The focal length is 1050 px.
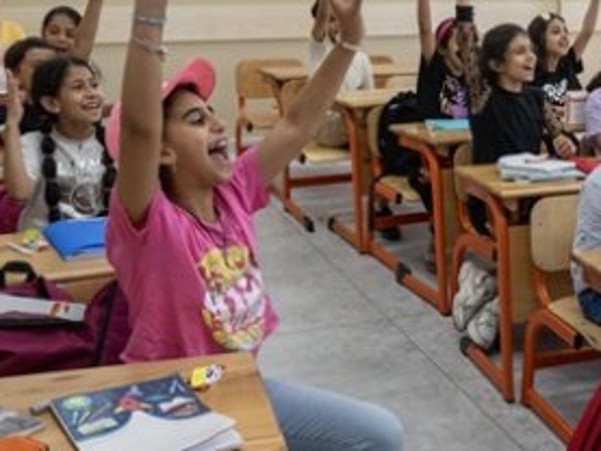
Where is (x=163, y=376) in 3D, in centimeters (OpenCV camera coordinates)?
(-20, 23, 172)

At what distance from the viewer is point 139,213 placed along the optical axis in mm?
1788

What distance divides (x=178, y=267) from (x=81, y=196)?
4.30 ft

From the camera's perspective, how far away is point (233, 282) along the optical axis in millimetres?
1927

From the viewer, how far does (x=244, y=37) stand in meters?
6.14

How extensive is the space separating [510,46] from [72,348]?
2.20m

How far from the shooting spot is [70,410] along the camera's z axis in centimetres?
161

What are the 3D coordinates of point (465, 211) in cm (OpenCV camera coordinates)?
(55, -5, 355)

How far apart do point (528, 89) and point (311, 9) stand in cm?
259

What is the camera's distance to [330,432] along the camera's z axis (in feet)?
6.41

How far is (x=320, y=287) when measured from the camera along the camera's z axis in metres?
4.20

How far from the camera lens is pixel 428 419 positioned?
9.80 feet

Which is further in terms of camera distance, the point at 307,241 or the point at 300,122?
the point at 307,241

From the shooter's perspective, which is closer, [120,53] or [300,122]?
[300,122]

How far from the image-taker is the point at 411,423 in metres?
2.97

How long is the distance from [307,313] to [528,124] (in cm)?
106

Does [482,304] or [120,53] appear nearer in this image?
[482,304]

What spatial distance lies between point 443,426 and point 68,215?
115 cm

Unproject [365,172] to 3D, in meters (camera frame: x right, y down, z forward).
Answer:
(0.28, -0.23, 4.59)

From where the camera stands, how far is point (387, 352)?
11.5 feet

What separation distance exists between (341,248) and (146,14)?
3.21m

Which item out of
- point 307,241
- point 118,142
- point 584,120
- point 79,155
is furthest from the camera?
point 307,241

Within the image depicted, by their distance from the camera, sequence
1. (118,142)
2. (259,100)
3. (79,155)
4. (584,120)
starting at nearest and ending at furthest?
(118,142) < (79,155) < (584,120) < (259,100)
